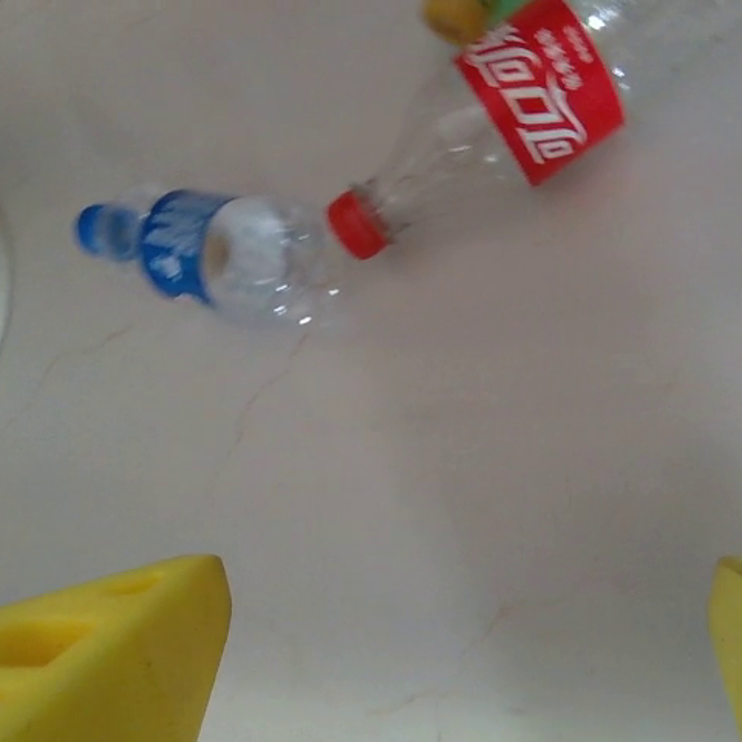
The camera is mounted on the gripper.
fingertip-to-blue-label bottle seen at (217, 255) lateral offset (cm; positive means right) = -11.3
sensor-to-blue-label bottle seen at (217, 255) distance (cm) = 27.2
